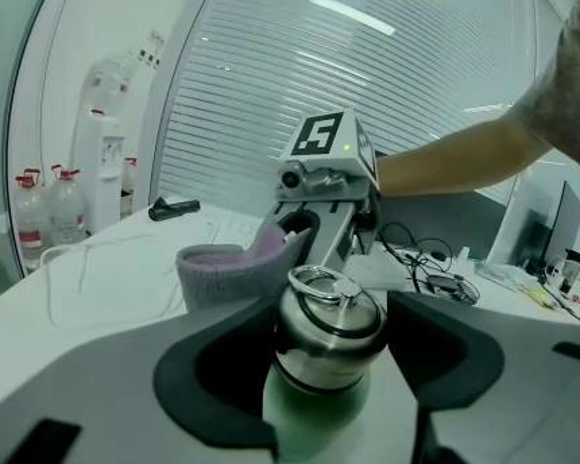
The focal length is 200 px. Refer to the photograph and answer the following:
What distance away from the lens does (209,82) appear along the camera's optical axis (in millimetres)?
430

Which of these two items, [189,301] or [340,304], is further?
[189,301]

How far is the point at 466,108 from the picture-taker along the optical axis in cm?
43.4

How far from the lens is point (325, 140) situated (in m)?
0.178

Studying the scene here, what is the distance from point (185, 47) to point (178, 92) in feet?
0.386

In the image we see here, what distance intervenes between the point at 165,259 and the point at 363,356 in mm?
305

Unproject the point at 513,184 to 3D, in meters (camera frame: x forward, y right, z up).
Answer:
(0.524, 0.920, 0.167)

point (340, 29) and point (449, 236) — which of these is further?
point (449, 236)

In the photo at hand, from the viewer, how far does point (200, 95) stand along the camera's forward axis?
44.2 cm

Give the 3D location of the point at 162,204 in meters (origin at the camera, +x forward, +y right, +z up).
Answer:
(0.384, -0.254, 0.048)

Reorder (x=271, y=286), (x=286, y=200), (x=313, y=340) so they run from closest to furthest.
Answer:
1. (x=313, y=340)
2. (x=271, y=286)
3. (x=286, y=200)

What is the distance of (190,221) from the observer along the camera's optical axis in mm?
419

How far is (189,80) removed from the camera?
16.80 inches

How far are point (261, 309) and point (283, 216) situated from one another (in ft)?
0.434

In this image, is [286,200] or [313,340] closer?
[313,340]

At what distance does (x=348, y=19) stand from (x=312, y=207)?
22.85 inches

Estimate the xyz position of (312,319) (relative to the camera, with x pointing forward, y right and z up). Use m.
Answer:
(0.078, 0.008, -0.034)

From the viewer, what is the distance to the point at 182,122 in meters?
0.468

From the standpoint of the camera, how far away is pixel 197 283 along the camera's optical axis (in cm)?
11.5

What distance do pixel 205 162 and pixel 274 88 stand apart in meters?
0.259

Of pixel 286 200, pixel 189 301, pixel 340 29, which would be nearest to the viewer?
pixel 189 301

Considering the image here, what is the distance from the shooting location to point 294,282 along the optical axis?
0.299 ft

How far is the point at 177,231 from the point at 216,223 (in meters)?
0.092
